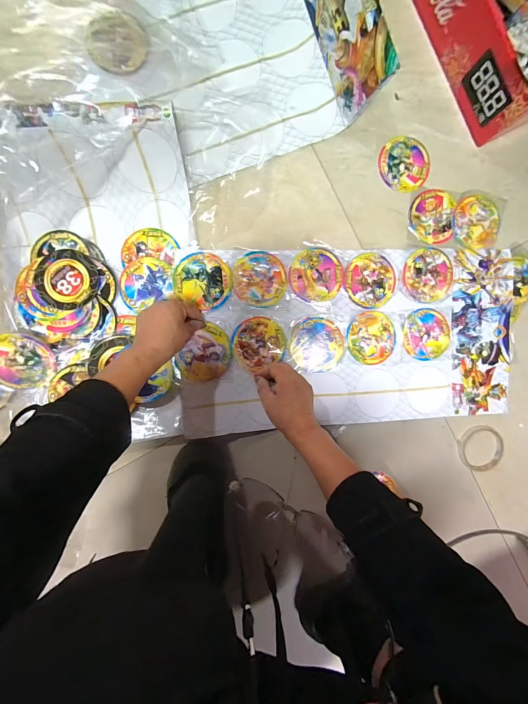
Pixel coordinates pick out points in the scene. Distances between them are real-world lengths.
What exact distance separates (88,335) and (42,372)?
0.314 ft

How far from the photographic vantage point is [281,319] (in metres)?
0.510

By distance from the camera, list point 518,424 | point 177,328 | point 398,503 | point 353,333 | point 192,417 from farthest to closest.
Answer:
point 518,424
point 353,333
point 192,417
point 177,328
point 398,503

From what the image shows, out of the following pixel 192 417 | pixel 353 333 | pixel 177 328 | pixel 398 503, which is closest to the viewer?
pixel 398 503

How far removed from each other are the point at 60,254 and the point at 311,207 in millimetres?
429

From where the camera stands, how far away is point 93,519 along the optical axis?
0.510m

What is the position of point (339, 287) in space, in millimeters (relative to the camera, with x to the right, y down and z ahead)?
(135, -115, 511)

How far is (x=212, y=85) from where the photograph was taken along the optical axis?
495 millimetres

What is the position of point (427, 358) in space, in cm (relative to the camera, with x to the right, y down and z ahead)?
(30.9, 1.3, 53.8)

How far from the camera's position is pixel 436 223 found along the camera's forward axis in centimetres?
53.1

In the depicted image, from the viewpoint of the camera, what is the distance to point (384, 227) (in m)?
0.523

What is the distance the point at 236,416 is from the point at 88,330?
0.283 m

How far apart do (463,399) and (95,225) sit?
735mm

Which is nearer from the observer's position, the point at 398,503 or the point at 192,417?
the point at 398,503

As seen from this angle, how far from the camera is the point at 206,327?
0.481 meters

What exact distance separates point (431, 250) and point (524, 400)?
0.360 metres

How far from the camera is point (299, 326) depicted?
51.0 centimetres

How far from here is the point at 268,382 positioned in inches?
17.32

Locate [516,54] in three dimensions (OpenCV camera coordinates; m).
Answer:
(0.376, -0.443, 0.425)

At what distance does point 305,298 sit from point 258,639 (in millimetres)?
556

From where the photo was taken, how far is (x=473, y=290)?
0.537 m

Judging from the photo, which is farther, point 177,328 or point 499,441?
point 499,441
